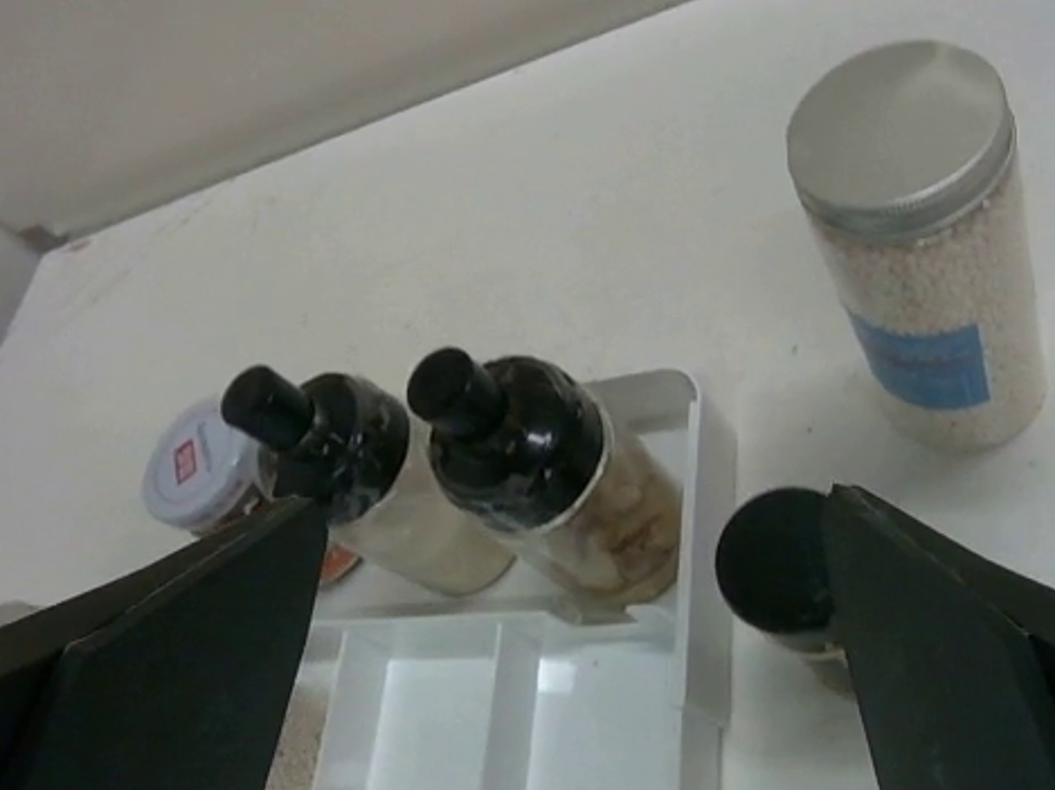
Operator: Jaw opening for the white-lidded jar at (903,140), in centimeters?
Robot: 5.3 centimeters
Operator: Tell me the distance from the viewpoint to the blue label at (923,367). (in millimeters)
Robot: 283 millimeters
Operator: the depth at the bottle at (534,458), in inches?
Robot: 11.1 inches
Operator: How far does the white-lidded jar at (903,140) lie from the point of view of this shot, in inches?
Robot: 9.0 inches
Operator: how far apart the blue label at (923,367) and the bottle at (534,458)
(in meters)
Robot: 0.128 meters
